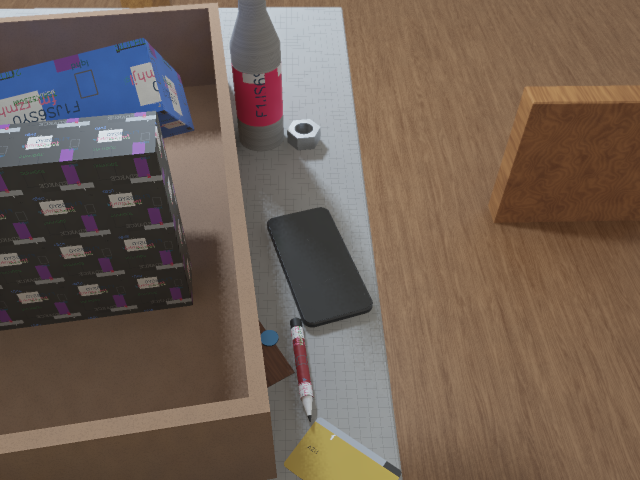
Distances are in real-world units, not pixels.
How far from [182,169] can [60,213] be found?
27.2 cm

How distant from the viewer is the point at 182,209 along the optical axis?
70.5cm

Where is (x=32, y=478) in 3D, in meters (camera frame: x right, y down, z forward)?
(-0.202, 0.168, 0.420)

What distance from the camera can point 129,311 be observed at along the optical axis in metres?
0.600

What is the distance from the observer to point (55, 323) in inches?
23.37

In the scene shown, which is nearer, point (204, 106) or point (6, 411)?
point (6, 411)

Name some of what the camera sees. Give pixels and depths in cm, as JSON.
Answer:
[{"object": "marker", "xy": [302, 365], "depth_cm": 55.6}, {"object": "phone", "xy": [318, 267], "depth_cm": 64.1}]

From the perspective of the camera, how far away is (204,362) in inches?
22.31

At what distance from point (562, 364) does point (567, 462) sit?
0.259 metres

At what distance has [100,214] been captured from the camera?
19.71 inches

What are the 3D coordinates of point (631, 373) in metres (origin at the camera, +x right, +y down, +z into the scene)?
(0.787, 0.337, 1.509)

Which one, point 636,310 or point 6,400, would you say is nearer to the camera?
point 6,400

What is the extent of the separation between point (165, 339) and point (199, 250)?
11.7 cm

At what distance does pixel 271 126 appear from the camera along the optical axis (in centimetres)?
75.9

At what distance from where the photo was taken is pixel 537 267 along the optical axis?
1740 mm

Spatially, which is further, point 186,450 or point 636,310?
point 636,310

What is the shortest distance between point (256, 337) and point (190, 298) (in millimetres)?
175

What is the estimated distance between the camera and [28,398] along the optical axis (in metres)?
0.539
